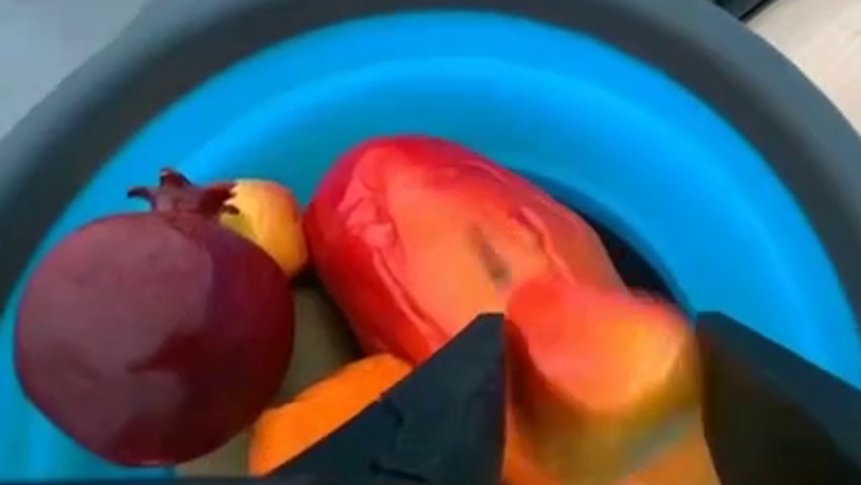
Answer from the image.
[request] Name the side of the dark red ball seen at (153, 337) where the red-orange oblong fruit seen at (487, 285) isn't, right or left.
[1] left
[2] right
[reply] 1
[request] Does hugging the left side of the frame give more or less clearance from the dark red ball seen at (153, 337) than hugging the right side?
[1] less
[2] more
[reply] 1
